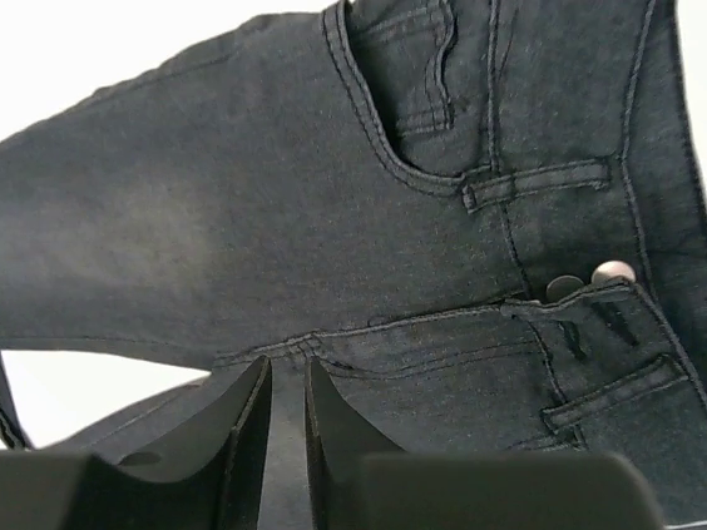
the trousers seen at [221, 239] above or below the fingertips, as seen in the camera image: above
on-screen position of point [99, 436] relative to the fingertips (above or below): below
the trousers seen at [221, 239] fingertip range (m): 0.180
